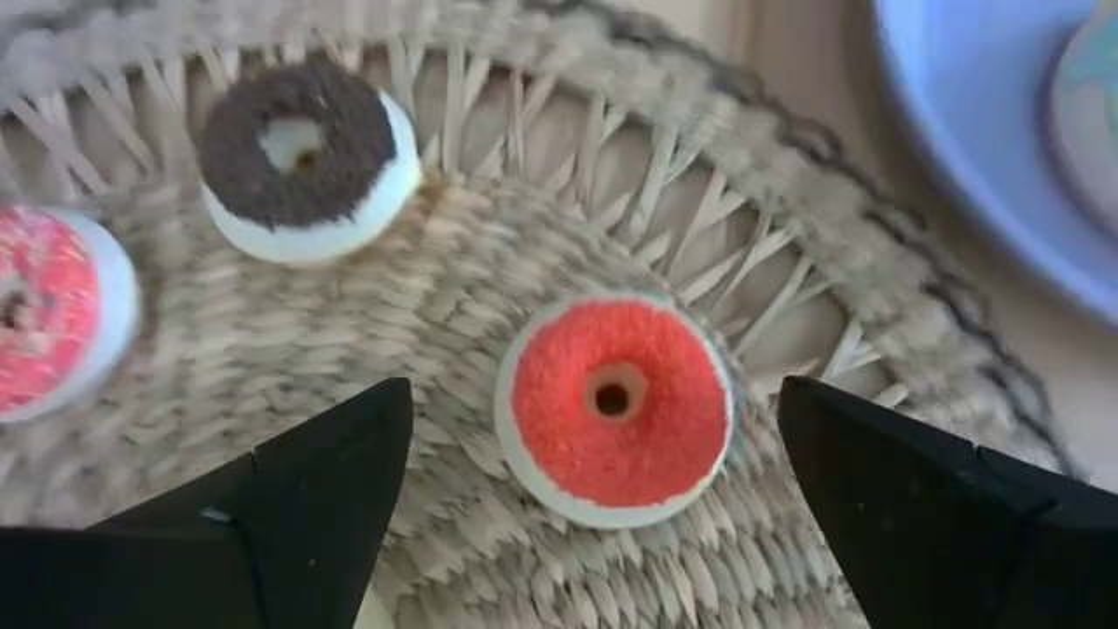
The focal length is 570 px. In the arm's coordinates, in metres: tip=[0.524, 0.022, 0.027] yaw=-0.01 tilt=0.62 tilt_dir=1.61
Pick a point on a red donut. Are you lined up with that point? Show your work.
Red donut: pixel (610, 407)
Going straight down, the gripper lands at: (609, 410)
Offset right in the image ≈ 0.000 m
Offset up in the image ≈ 0.001 m
Image right, in the arm's axes = (cos(yaw), sin(yaw)) = (cos(-0.01), sin(-0.01)) = (1.000, -0.010)
Image up, in the arm's axes = (-sin(yaw), cos(yaw)) = (0.010, 1.000)
Move = offset right · image right + offset up · image up = 0.000 · (1.000, -0.010) + 0.001 · (0.010, 1.000) = (0.000, 0.001) m
Goal = tip + move = (0.524, 0.022) + (0.000, 0.001) = (0.524, 0.023) m
Length of the move = √(0.000² + 0.001²) = 0.001 m
Lined up (within 0.02 m)? 0.001 < 0.02, so yes
